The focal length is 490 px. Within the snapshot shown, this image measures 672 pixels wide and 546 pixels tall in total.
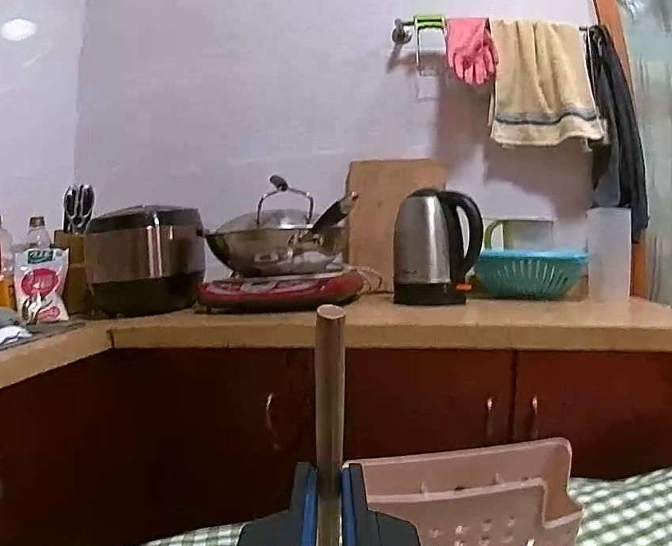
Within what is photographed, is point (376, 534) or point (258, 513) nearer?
point (376, 534)

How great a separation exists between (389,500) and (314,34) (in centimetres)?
136.1

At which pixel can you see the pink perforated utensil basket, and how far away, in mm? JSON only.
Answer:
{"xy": [490, 530], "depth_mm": 292}

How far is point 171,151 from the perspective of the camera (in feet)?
4.734

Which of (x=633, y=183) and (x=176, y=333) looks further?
(x=633, y=183)

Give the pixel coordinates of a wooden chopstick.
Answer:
(330, 402)

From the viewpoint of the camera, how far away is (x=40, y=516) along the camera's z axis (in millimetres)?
605

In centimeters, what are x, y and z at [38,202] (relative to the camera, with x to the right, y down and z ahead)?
(-93.3, -26.2, 135.4)

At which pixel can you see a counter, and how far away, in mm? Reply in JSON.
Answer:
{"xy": [410, 322], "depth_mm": 765}

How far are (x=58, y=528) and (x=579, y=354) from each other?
35.35 inches

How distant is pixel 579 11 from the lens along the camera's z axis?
1176mm

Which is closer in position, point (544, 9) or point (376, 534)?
point (376, 534)

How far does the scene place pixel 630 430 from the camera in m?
0.689

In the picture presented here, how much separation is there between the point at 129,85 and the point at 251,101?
1.521 feet

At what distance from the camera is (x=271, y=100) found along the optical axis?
137.4 cm

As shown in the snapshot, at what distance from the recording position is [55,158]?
143.2 centimetres

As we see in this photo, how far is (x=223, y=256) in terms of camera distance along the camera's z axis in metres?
1.024

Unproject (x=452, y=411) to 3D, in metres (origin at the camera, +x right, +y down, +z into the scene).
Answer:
(0.187, 0.217, 0.749)

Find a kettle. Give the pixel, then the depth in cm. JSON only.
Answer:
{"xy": [430, 251], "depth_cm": 95.6}

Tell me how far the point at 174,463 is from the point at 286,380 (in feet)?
0.980

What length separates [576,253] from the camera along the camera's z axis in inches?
38.00
